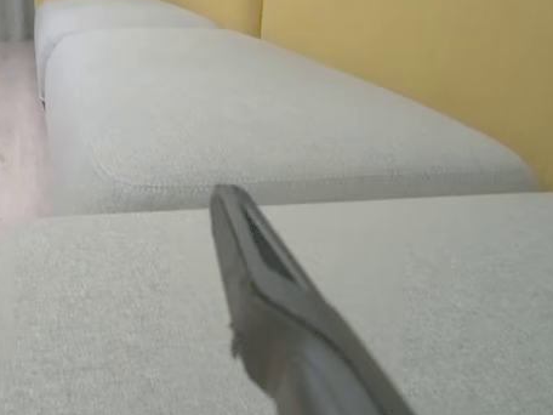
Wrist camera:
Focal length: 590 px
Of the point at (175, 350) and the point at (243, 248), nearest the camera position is the point at (243, 248).
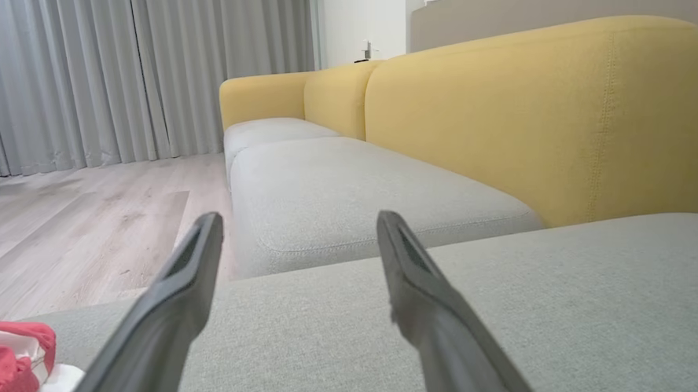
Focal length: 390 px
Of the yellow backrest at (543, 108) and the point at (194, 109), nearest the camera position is the yellow backrest at (543, 108).
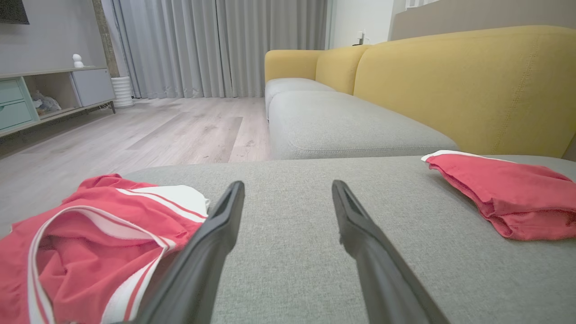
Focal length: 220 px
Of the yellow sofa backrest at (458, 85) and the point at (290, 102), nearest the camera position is the yellow sofa backrest at (458, 85).
